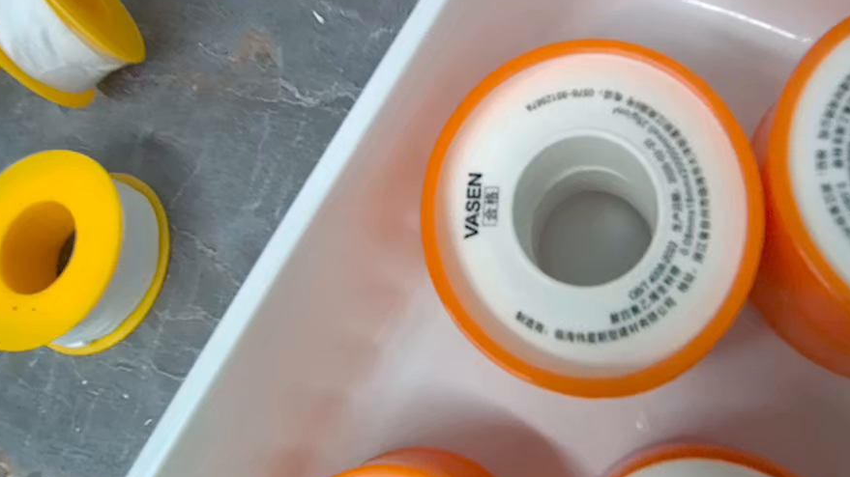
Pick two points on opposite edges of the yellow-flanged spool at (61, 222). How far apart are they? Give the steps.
Real size ≈ 5.7 cm
Edge pixels: (54, 348), (65, 151)
Size in pixels = sqrt((65 - 54)^2 + (348 - 151)^2) = 197 px
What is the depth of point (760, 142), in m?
0.15
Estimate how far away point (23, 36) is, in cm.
19.8
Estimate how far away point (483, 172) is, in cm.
14.3
